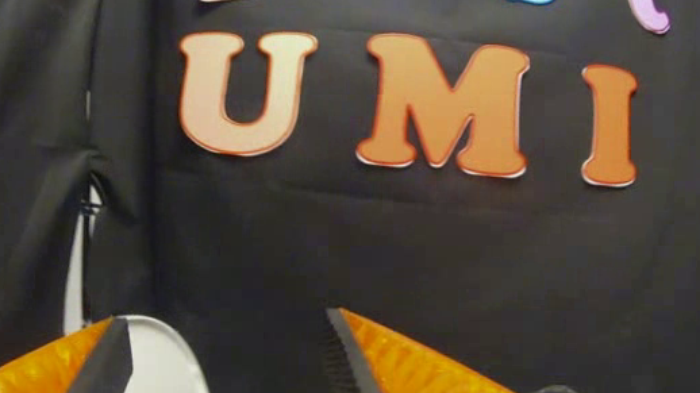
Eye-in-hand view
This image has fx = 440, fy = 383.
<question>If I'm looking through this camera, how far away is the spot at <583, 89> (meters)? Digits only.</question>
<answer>0.942</answer>
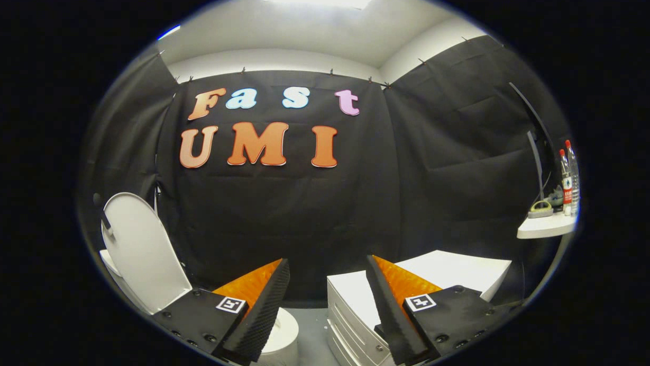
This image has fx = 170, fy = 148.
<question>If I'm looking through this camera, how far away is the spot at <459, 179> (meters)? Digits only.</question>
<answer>0.773</answer>
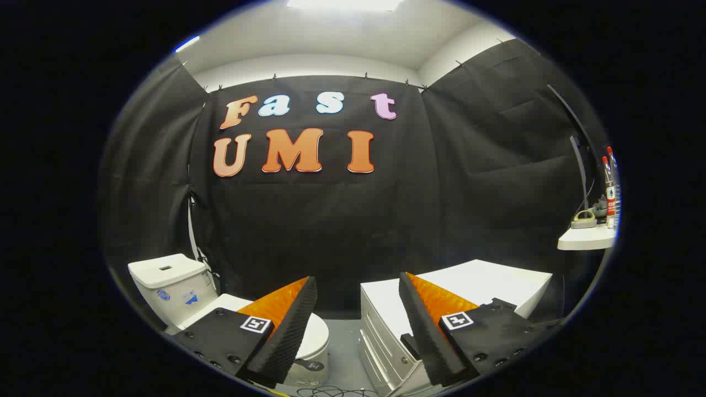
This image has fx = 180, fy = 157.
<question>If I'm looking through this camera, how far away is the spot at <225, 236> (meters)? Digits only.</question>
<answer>1.066</answer>
